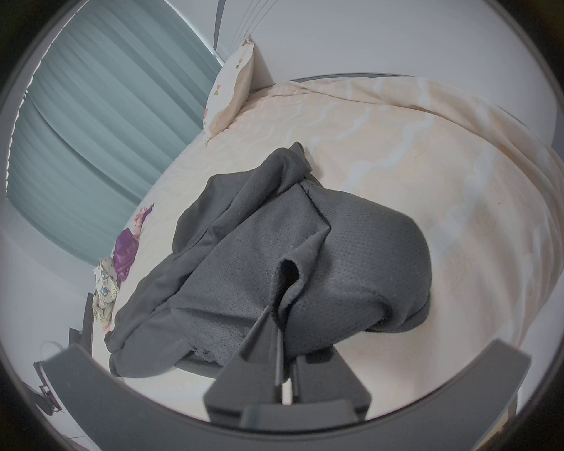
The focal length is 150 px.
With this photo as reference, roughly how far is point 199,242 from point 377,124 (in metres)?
0.289

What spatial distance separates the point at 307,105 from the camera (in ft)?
0.861

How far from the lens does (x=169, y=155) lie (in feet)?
3.939

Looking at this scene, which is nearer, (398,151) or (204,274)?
(398,151)

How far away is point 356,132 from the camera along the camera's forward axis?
0.158m

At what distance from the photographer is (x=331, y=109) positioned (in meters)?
0.209

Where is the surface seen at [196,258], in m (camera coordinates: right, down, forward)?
(-0.119, 0.046, 0.192)

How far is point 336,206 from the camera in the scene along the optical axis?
0.414ft

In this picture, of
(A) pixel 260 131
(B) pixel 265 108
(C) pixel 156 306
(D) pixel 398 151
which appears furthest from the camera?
(B) pixel 265 108

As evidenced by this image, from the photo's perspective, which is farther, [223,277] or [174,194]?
[174,194]

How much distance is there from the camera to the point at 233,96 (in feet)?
1.393

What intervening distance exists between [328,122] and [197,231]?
11.01 inches

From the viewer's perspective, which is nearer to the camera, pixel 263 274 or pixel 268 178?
pixel 263 274

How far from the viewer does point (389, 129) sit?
133 millimetres

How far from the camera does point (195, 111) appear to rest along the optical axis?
3.524 feet

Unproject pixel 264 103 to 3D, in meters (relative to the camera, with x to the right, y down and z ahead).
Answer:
(-0.059, -0.428, 0.441)

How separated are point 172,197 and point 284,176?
0.412m

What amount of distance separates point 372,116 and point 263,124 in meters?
0.245

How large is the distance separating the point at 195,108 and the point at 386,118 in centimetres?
159.9

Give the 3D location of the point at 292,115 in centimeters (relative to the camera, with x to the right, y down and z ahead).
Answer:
(2.2, -22.7, 27.0)

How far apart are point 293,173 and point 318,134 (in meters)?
0.082

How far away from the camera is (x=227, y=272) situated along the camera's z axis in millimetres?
147

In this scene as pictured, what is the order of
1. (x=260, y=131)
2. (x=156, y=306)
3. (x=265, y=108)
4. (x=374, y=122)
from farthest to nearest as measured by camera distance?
1. (x=265, y=108)
2. (x=260, y=131)
3. (x=156, y=306)
4. (x=374, y=122)
